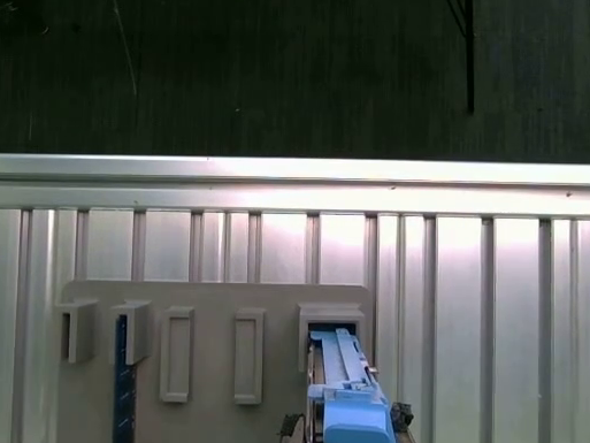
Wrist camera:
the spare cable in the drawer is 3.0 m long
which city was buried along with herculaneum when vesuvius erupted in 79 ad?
pompeii was buried in that eruption.

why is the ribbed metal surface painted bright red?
it's not red, it's silvery

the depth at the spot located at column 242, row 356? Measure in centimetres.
28.9

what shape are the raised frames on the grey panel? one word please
rectangular

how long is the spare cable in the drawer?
the spare cable is 3.0 m long.

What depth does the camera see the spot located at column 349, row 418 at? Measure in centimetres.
12.4

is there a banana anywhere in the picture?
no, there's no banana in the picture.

